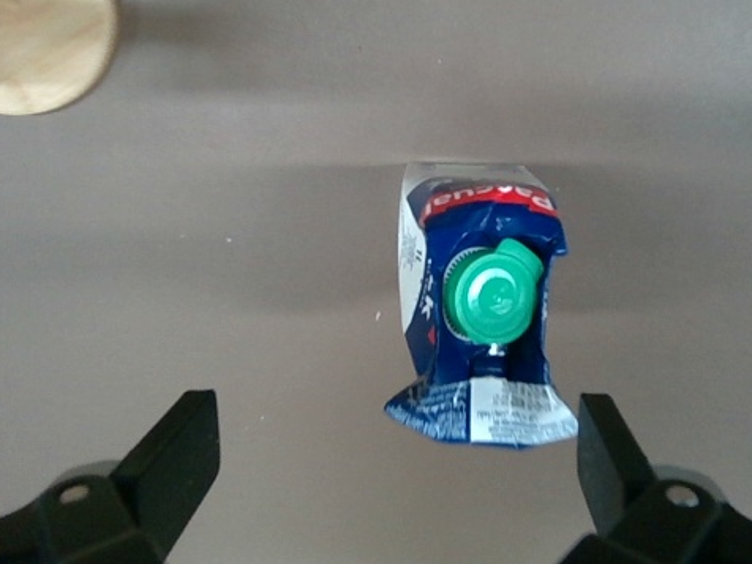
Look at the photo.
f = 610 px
Say whether the arm needs to shift left or right to align with the milk at (x=481, y=300). -> right
In the picture from the camera on the wrist, what's the up/down difference between the milk at (x=481, y=300) and the gripper's direction line, in centimeters? Just the number. Use signs: + is up. -> 2.6
How far is it, along the gripper's heading, from the fingertips to the milk at (x=481, y=300), in centimeters? Just the number. -> 3.7
